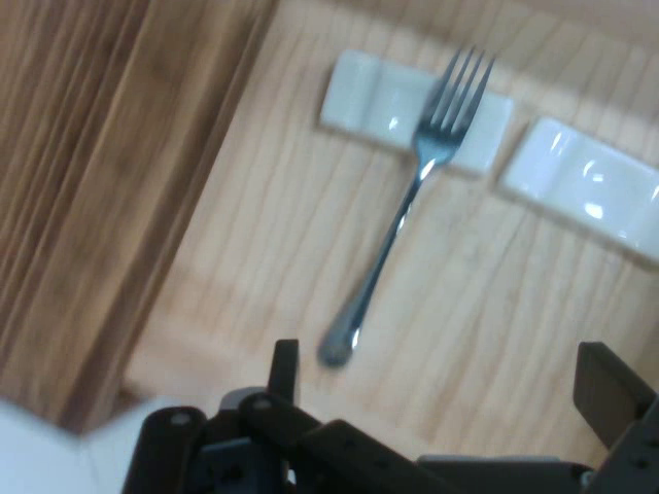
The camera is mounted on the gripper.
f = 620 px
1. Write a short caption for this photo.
Fork resting on a white ceramic piece
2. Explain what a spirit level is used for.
A spirit level is used to check whether a surface is perfectly horizontal or vertical.
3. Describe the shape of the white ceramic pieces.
They are roughly rectangular with softly rounded corners.
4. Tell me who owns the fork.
Can't tell from the photo.
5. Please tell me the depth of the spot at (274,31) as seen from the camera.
15.5 inches.
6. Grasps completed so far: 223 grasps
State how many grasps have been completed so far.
223 grasps
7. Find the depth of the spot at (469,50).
14.9 inches.
